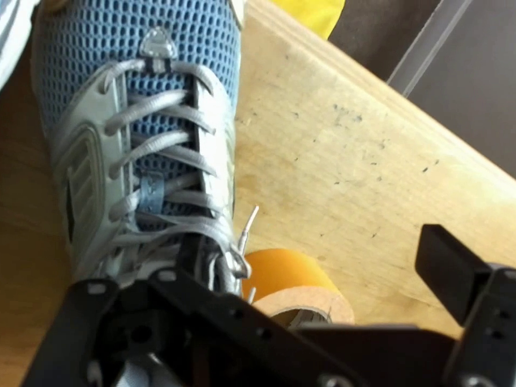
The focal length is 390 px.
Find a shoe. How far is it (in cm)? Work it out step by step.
Position in the image: (136, 59)
Edges: (50, 150), (234, 144)
Size in pixels = sqrt((234 - 50)**2 + (150 - 144)**2) = 184 px
True size ~ 8.8 cm
Depth = focal length * true size / size in pixels = 390 * 8.8 / 184 = 18.7 cm
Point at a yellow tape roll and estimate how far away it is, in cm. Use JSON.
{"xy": [299, 297], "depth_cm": 27.8}
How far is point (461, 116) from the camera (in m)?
0.938
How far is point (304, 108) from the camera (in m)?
0.268
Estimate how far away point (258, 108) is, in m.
0.257
